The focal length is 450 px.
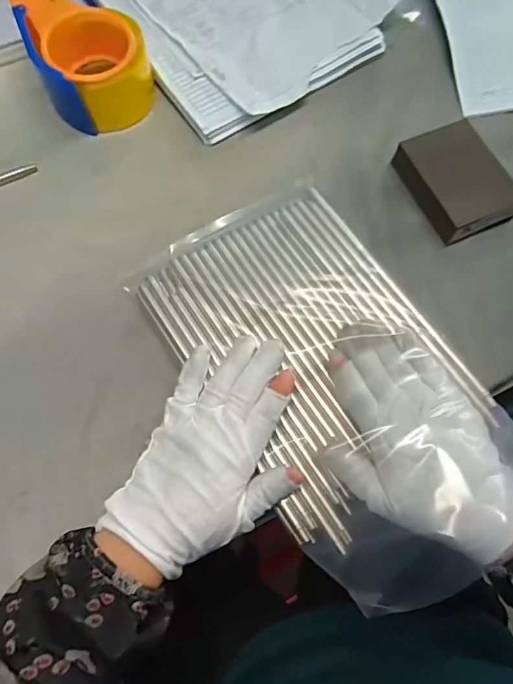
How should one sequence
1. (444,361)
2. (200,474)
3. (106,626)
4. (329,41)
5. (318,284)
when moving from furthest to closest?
(329,41) → (318,284) → (444,361) → (200,474) → (106,626)

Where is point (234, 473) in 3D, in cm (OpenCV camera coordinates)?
(-1.4, 8.6, 28.2)

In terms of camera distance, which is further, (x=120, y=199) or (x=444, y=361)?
(x=120, y=199)

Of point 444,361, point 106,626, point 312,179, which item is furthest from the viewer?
point 312,179

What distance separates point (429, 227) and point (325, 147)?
121 mm

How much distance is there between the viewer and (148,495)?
10.83 inches

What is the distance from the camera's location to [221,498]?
0.890 ft

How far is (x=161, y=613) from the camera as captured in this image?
0.276 m

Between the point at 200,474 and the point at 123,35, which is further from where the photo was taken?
the point at 123,35

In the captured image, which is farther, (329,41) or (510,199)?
(329,41)

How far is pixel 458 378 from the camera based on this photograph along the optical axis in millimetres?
322

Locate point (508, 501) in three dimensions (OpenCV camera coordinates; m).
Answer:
(0.152, 0.097, 0.262)

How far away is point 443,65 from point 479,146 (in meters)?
0.128

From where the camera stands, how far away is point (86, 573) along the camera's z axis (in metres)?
0.247

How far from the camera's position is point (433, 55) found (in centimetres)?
47.7

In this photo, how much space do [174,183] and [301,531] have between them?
320 millimetres

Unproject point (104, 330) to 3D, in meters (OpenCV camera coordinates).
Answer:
(-0.124, -0.008, 0.366)

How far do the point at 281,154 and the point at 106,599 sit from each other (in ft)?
1.242

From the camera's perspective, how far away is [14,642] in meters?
0.226

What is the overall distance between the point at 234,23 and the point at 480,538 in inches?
20.32

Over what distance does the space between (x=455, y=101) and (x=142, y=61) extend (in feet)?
0.983

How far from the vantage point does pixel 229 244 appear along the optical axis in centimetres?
37.9

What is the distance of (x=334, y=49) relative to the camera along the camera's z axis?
461mm
